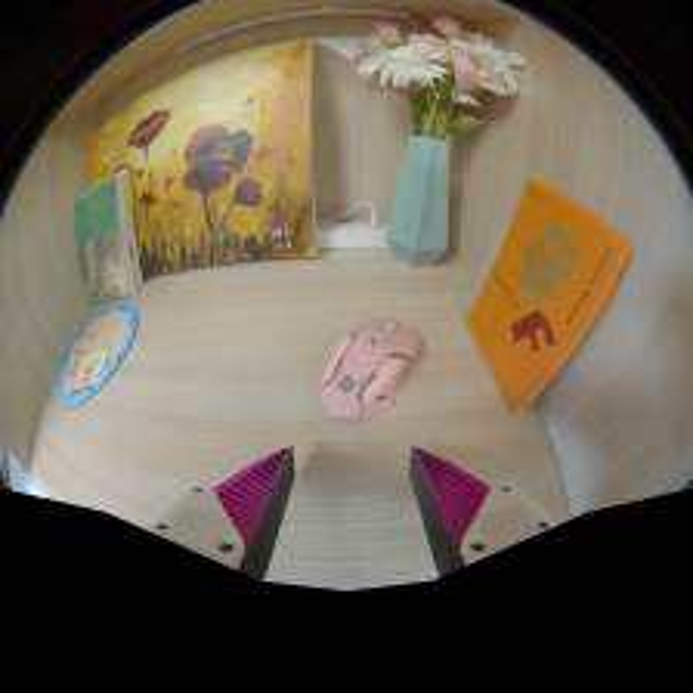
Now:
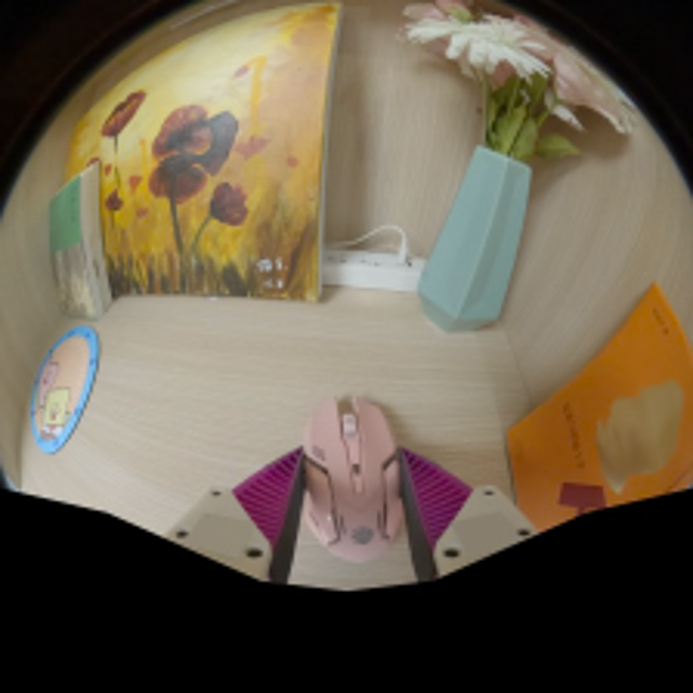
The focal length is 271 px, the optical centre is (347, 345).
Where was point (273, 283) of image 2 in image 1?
[283, 245]
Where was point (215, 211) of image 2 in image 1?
[239, 198]
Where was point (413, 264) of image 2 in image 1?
[382, 227]
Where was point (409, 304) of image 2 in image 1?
[383, 255]
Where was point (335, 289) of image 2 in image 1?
[327, 250]
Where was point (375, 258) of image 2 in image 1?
[354, 226]
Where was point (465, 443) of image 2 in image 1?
[435, 326]
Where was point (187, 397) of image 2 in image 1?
[227, 320]
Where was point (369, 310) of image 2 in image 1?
[354, 259]
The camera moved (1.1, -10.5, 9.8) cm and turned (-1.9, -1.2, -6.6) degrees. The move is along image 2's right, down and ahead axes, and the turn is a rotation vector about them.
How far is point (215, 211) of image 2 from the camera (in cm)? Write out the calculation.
Same point in image 1: (239, 198)
Lens distortion: too large to triangulate
Depth ≈ 23.2 cm
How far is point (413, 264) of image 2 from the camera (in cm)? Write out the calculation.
Same point in image 1: (382, 227)
Lens distortion: too large to triangulate
Depth ≈ 32.6 cm
